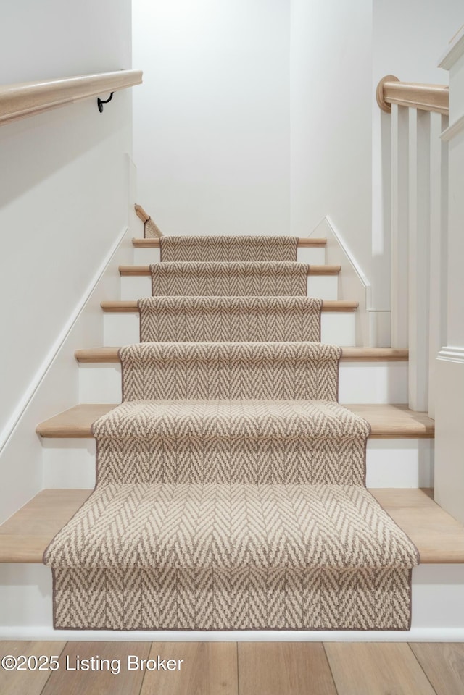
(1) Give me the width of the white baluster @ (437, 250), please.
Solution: ~0.04m.
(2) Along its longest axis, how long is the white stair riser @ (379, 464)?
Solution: ~1.00m.
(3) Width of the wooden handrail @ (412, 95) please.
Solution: ~0.07m.
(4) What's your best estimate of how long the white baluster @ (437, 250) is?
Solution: ~0.81m.
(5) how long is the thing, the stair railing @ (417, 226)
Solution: ~0.94m.
